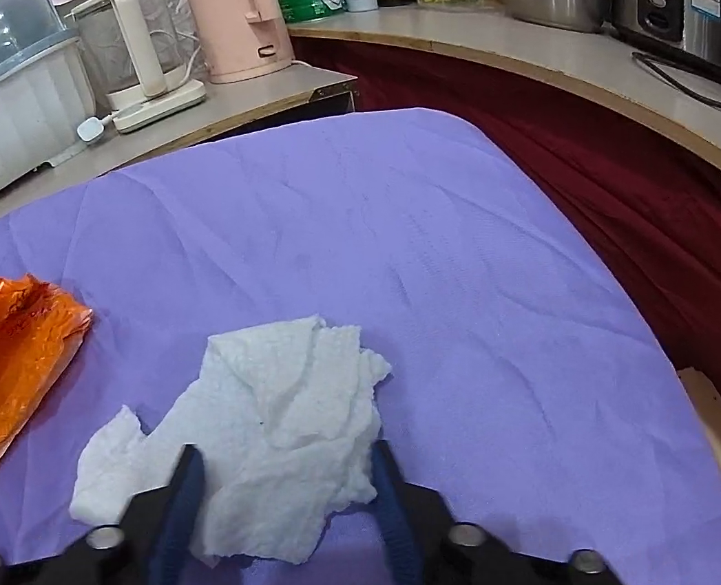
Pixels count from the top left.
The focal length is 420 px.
How far is pixel (514, 526) from me, looking through this camera in inches? Tell me briefly. Answer: That's 4.1in.
Measure how far pixel (46, 383) and pixel (91, 382) are from each other. (in inches) Tell me briefly. Answer: Straight line: 0.9in.
Determine the additional camera distance of pixel (443, 281) over pixel (196, 483). (in inches) Tell me briefly. Answer: Around 3.2in, I think.
Compared with pixel (46, 383), is pixel (7, 152) closer to the camera? (yes/no) Answer: no
Compare pixel (91, 382) with pixel (364, 261): which one is closer to the camera? Tell me briefly. Answer: Pixel (91, 382), I think.
Pixel (364, 261) from pixel (443, 281), distance in inches? Tell me briefly. Answer: About 1.4in.
Tell me how far it is between pixel (196, 483) and pixel (514, 526). (in inches) Tell me briefly. Answer: It comes to 3.6in.
